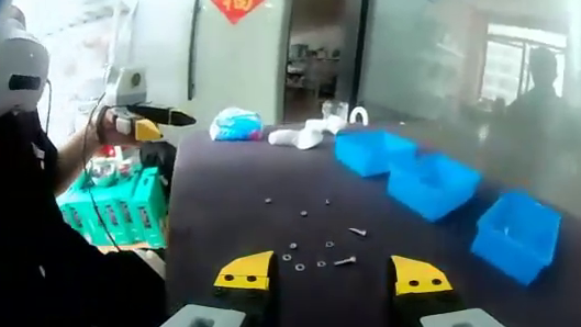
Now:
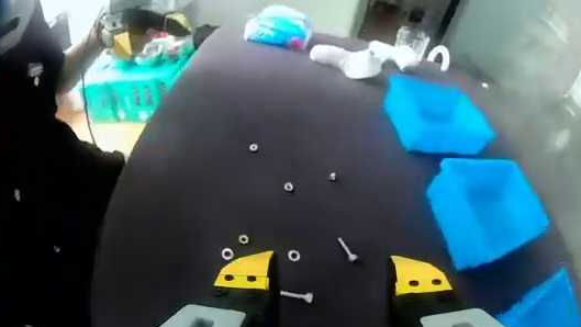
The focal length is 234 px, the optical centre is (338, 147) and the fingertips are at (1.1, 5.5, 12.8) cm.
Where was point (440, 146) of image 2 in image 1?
[385, 166]
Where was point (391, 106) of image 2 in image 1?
[342, 154]
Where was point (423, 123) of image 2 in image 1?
[368, 154]
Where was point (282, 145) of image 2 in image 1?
[283, 197]
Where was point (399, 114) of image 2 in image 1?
[350, 156]
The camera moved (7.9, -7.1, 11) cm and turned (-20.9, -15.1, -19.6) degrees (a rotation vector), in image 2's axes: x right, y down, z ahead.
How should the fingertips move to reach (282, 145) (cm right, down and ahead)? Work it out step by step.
Same point in image 1: (283, 197)
Lens distortion: small
With the camera's turn undone = (283, 197) rotated by (20.9, 15.1, 19.6) degrees = (347, 101)
Parallax in x = 347 - 282 = 65 px
Pixels from centre = 347 - 338 = 9 px
Depth = (focal length * move right - pixels from centre * move ahead) / parallax = (234 * 7.9 - 9 * 11) / 65 = (1848.6 - 99) / 65 = 1749.6 / 65 = 26.9 cm
Right of the camera = (x - centre x) * depth / focal length = (282 - 338) * 26.9 / 234 = -6.4 cm
Down from the camera = (y - centre y) * depth / focal length = (145 - 147) * 26.9 / 234 = -0.2 cm
Offset = (right, down, depth) - fingertips = (-6.4, -0.2, 26.9) - (1.1, 5.5, 12.8) = (-7.5, -5.7, 14.1) cm
Would closing now pinch that exact spot? no
